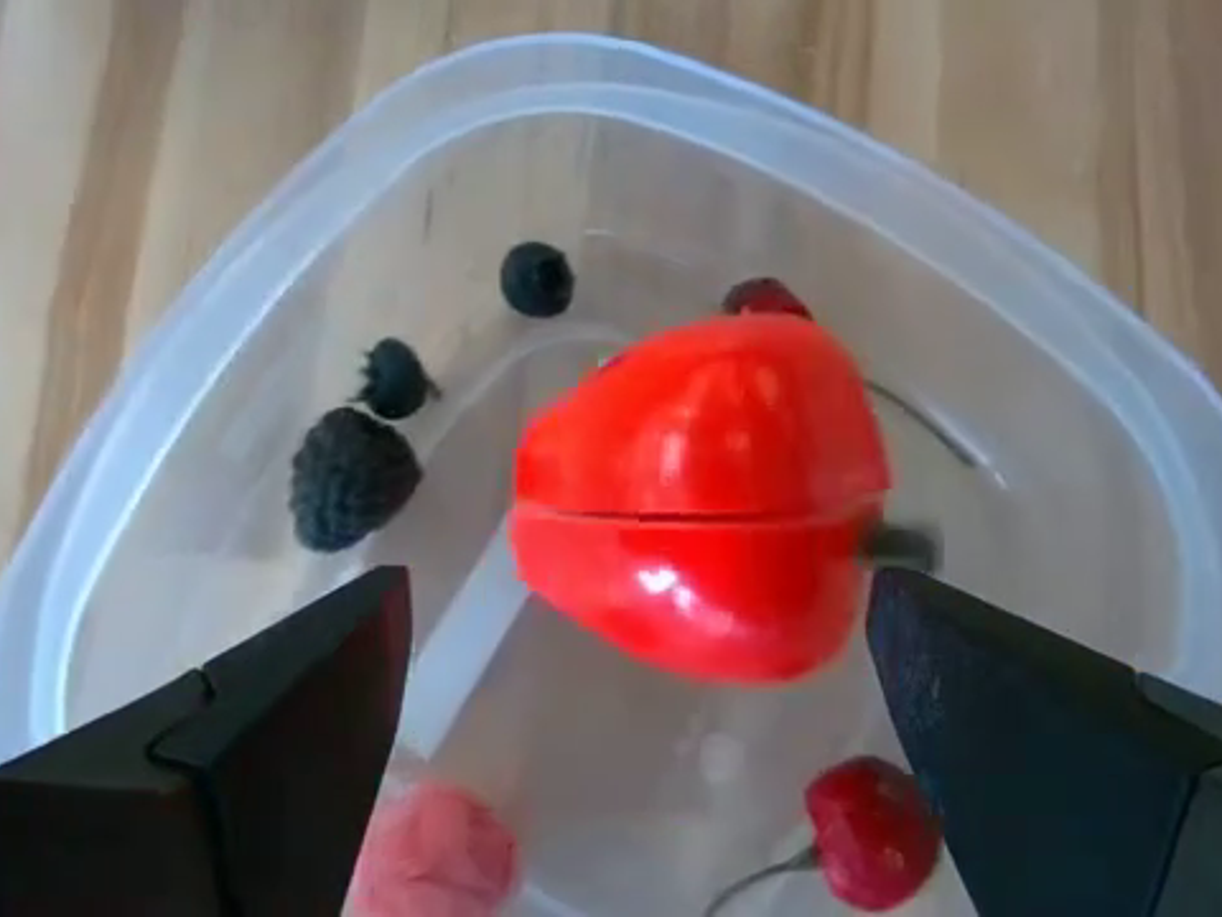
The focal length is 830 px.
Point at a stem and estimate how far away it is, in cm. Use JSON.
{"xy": [808, 857], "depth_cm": 15.6}
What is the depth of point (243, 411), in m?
0.175
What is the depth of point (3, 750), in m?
0.164
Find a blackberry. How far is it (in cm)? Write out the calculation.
Position in the image: (355, 480)
Opposite edges: (296, 528), (394, 430)
Span in the image = sqrt((394 - 296)**2 + (528 - 430)**2) = 139 px
True span ~ 2.6 cm
Depth = focal length * true span / span in the image = 830 * 2.6 / 139 = 15.5 cm
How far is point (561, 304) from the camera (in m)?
0.173
